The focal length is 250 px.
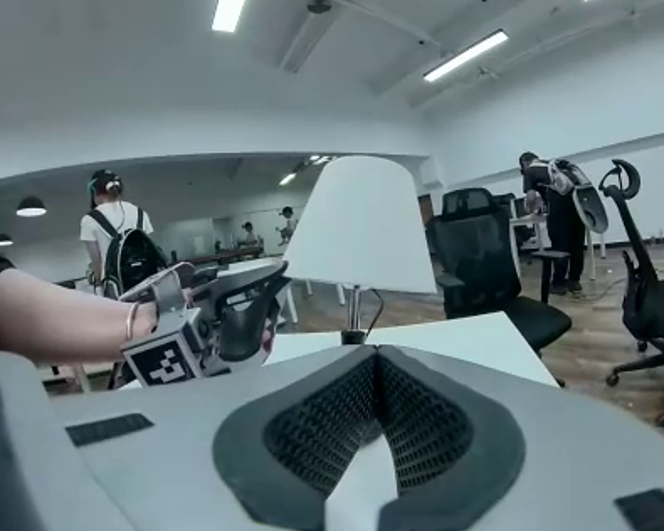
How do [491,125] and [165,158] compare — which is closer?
[165,158]

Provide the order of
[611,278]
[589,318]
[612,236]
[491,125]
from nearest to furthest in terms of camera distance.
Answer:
[589,318]
[611,278]
[612,236]
[491,125]

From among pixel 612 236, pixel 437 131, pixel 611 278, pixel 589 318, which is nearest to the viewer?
pixel 589 318

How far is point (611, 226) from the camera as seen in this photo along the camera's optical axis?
2.271 meters

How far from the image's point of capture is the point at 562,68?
1.992m

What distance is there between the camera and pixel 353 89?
3.622 meters

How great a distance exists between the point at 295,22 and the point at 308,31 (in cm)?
20.5

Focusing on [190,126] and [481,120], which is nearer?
[190,126]

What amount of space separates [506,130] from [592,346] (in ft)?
11.663

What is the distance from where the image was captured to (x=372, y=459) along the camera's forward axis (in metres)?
0.292

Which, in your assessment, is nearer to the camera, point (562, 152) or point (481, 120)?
point (562, 152)

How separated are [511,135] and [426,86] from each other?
5.752 feet

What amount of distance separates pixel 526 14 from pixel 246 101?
3.881 metres

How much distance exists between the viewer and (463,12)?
193.9cm

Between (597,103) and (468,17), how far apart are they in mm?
2133

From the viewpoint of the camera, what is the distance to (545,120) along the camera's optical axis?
2536 mm

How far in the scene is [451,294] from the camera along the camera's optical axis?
4.325ft

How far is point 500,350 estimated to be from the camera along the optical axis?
0.429 metres

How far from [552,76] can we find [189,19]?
4802 millimetres

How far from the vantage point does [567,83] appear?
2.037 metres

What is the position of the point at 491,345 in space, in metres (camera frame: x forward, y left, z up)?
(0.456, -0.317, -0.174)

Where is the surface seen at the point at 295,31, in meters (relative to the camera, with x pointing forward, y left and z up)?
(2.375, 0.578, 2.821)

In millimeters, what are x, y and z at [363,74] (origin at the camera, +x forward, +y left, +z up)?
(3431, -430, 3092)
